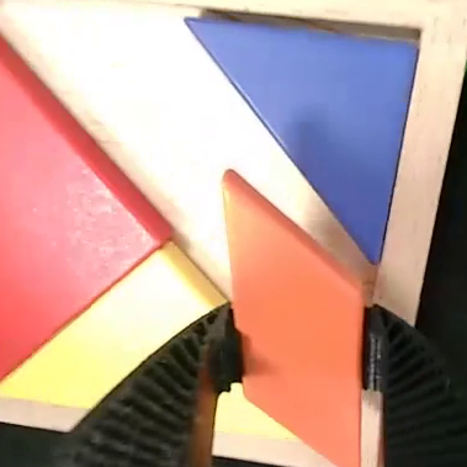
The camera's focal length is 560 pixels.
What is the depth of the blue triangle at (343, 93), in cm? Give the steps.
True size ~ 3.4 cm
Edge pixels: (279, 143), (410, 42)
Apparent size = sqrt((410 - 279)**2 + (143 - 42)**2) = 165 px
Distance from the camera = focal length * true size / apparent size = 560 * 3.4 / 165 = 11.5 cm
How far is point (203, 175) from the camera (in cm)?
13.1
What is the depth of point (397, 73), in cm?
11.3
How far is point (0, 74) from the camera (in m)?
0.125
